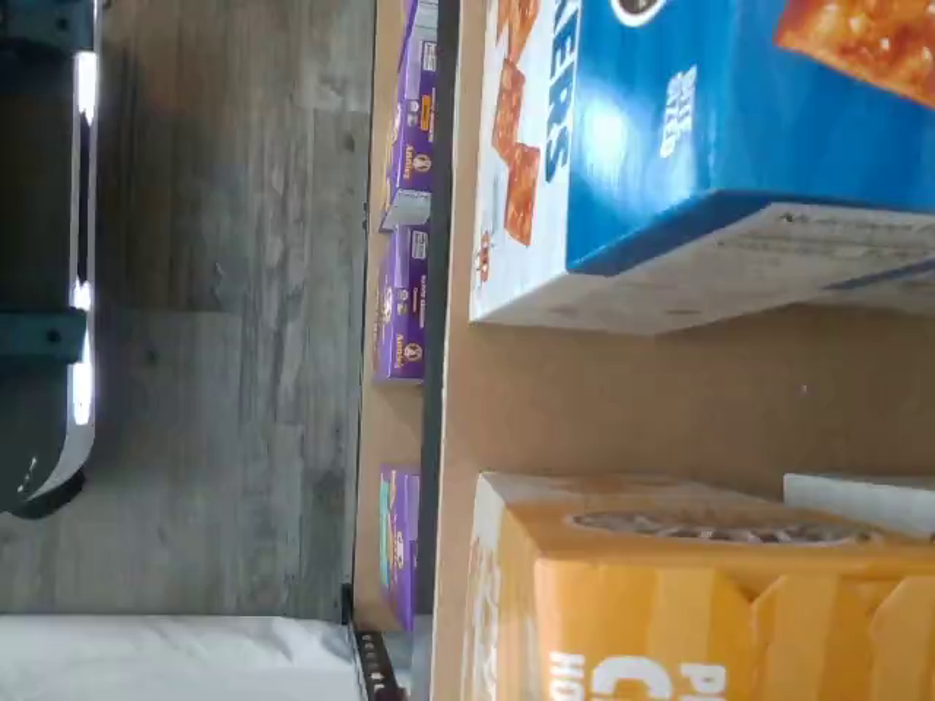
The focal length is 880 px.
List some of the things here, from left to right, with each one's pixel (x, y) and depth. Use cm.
white cloth: [41, 657]; 93.5 cm
black metal cart: [48, 56]; 67.4 cm
purple box: [399, 354]; 78.2 cm
purple box: [399, 488]; 81.6 cm
purple box: [409, 175]; 79.2 cm
blue cracker box: [647, 167]; 15.7 cm
white box: [906, 506]; 27.8 cm

